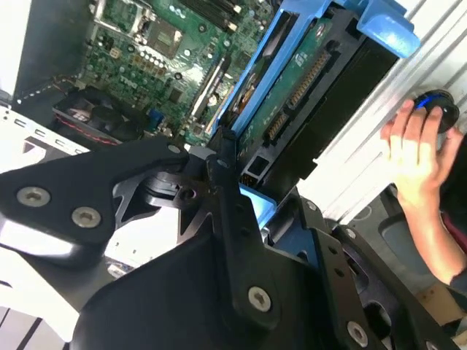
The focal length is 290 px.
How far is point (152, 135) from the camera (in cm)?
44.1
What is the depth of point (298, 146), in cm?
12.3
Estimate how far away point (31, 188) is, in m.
0.067
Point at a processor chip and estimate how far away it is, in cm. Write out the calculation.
Location: (164, 39)
Edges: (150, 30), (178, 46)
Span in pixels = sqrt((178 - 150)^2 + (46 - 30)^2) = 32 px
Real span: about 4.2 cm
Depth = focal length * real span / span in pixels = 290 * 4.2 / 32 = 38.1 cm
